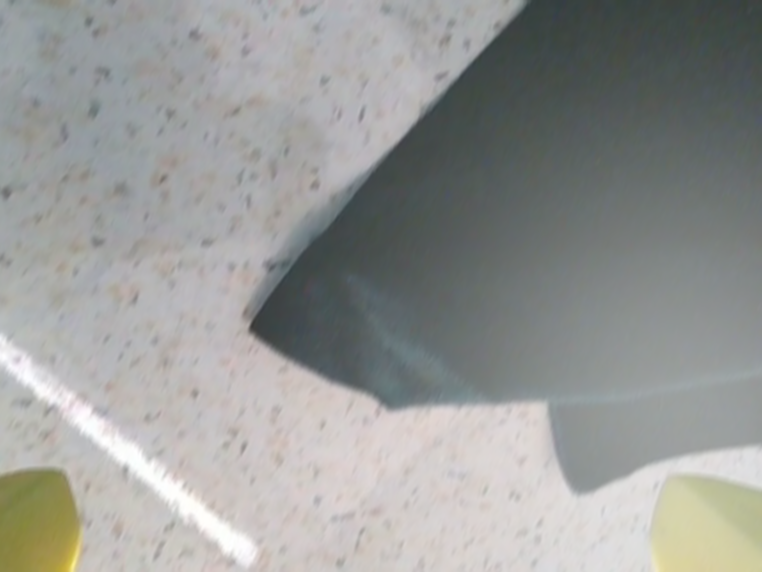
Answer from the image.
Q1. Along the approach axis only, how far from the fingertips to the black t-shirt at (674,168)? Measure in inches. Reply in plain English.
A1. I'd say 4.2 in.

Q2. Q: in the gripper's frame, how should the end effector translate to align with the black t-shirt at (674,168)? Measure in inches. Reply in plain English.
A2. It needs 3.2 in to the right and 0.4 in up.

